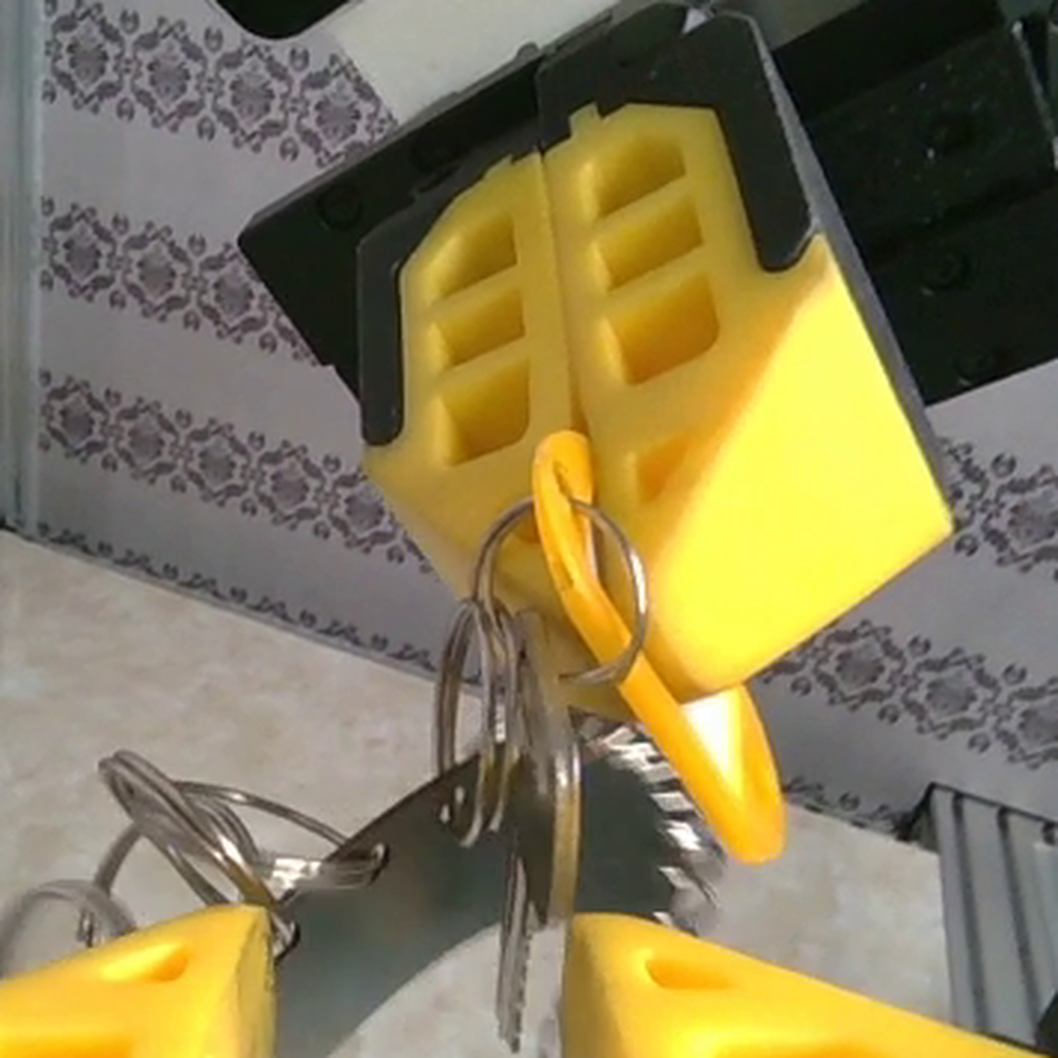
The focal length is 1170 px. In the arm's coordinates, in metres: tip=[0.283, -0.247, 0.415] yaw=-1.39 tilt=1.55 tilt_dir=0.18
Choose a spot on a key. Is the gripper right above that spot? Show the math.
Key: pixel (714, 771)
Spot straight below the gripper: below the picture
Offset right in the picture ≈ 0.024 m
Offset up in the picture ≈ 0.015 m
Picture right, in the arm's axes = (cos(yaw), sin(yaw)) = (cos(-1.39), sin(-1.39)) = (0.180, -0.984)
Picture up, in the arm's axes = (-sin(yaw), cos(yaw)) = (0.984, 0.180)
Move = offset right * picture right + offset up * picture up = 0.024 * (0.180, -0.984) + 0.015 * (0.984, 0.180) = (0.019, -0.021) m
Target = tip + move = (0.283, -0.247) + (0.019, -0.021) = (0.302, -0.268) m
Length of the move = sqrt(0.019^2 + (-0.021)^2) = 0.028 m
Lined up (within 0.02 m)? 0.028 >= 0.02, so no
